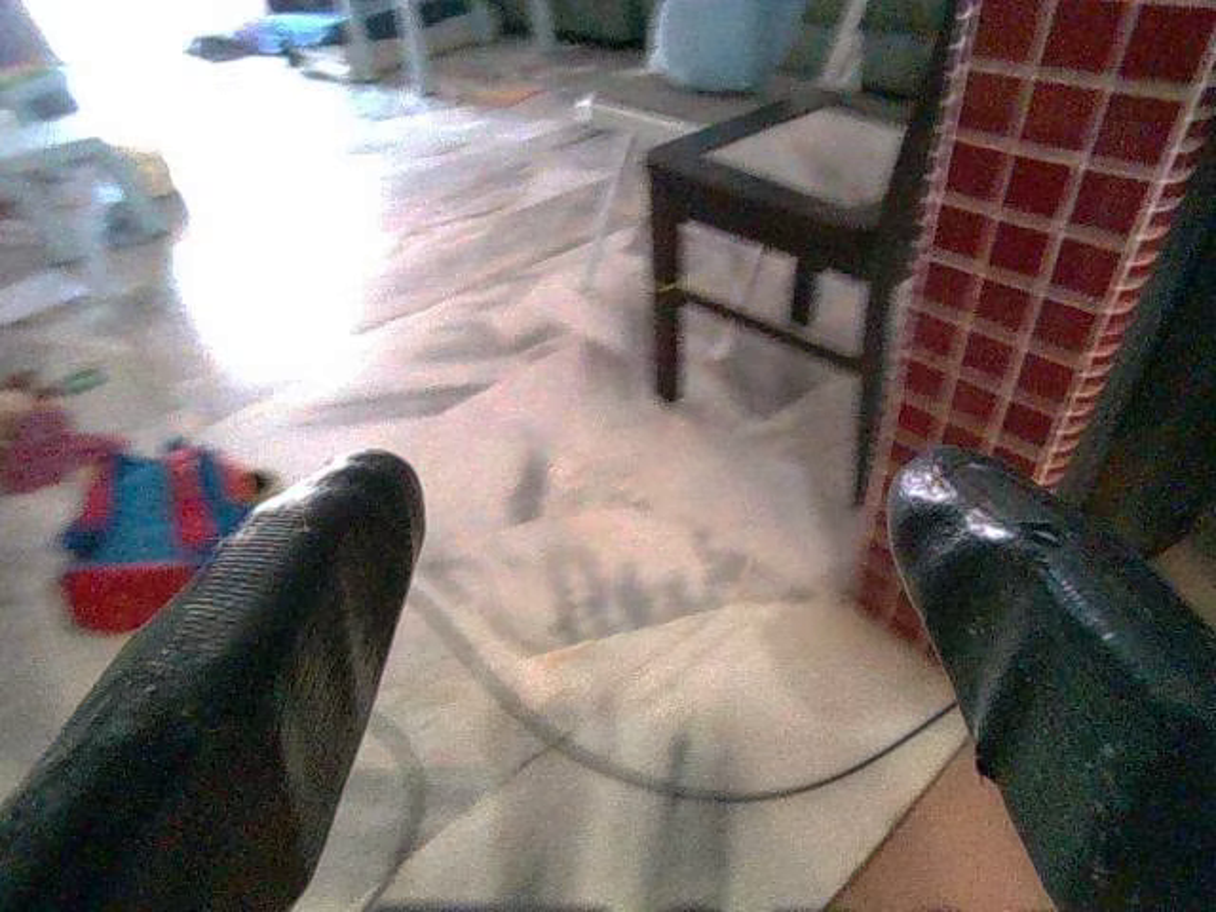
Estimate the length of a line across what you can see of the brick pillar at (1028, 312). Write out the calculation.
Actual span ≈ 15.9 cm
Edges: (909, 287), (1123, 332)
Span in pixels = √((1123 - 909)² + (332 - 287)²) = 219 px
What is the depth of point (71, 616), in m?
0.98
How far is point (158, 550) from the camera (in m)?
1.01
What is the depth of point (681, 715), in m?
0.84
